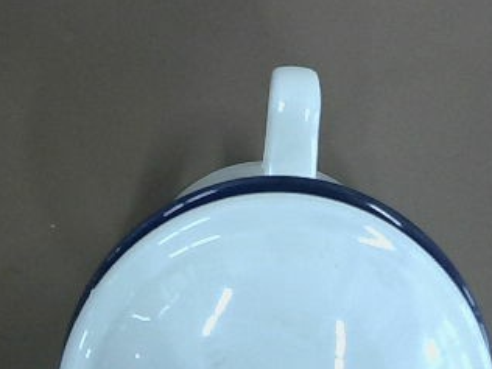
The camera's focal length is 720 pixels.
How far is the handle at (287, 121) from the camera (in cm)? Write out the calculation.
Physical span ≈ 1.4 cm
Edges: (267, 120), (318, 123)
Span in the image = √((318 - 267)² + (123 - 120)²) = 51 px
Distance = focal length · physical span / span in the image = 720 · 1.4 / 51 = 19.8 cm
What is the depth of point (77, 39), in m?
0.285
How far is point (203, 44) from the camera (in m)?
0.284
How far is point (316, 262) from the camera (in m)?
0.169
